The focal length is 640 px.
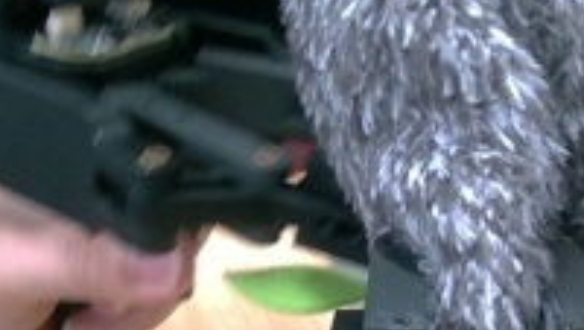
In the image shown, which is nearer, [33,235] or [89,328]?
[33,235]

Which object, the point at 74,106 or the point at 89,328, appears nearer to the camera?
the point at 74,106

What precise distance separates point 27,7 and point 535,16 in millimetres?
128

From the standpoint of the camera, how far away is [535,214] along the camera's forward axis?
0.260ft

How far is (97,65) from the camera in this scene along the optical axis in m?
0.159

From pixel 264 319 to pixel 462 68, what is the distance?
10.08 inches

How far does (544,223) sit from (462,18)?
29 mm

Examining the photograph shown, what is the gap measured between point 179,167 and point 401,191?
6.6 centimetres

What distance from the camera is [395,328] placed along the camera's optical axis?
73 millimetres

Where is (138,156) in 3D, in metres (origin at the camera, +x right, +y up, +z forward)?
(-0.030, 0.001, 0.138)

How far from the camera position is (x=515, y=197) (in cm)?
7.9

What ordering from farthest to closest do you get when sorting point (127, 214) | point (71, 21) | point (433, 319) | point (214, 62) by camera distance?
point (214, 62) > point (71, 21) > point (127, 214) > point (433, 319)

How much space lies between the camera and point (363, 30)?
8.9 centimetres

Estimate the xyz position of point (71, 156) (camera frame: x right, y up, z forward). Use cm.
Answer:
(-4.4, 0.1, 14.3)

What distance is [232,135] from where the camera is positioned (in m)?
0.146

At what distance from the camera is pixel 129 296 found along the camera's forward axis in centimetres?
16.6

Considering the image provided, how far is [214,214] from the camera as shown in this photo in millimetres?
143

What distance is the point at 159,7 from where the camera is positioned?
0.647 ft

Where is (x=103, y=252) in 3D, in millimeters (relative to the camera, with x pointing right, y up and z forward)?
(-44, -22, 162)

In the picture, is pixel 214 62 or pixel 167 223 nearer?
pixel 167 223

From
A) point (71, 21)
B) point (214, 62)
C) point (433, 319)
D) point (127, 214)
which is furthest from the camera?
point (214, 62)

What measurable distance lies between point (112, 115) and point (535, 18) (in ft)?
0.299

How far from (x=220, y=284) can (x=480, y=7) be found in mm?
291
